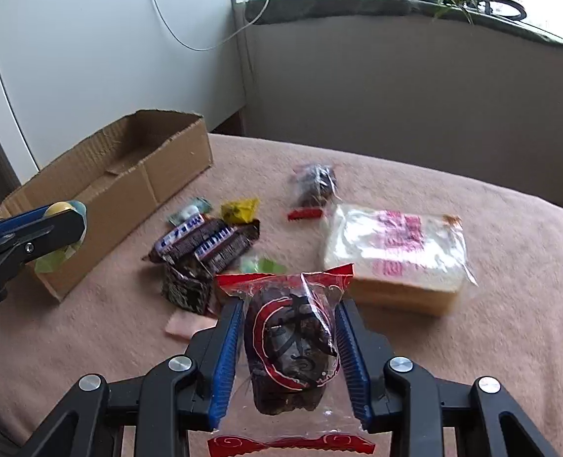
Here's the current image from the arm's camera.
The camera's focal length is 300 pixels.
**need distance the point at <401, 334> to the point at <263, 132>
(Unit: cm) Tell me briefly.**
Best guess: 81.5 cm.

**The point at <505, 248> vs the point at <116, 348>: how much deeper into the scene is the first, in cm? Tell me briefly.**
Close to 3.5 cm.

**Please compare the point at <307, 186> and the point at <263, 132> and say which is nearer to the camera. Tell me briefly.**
Looks like the point at <307, 186>.

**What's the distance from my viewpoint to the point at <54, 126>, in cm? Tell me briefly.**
The camera is 35.7 cm from the point at <54, 126>.

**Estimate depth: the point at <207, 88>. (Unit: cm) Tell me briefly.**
Close to 68.5 cm.

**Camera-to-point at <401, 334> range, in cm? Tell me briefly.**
About 18.9 cm.

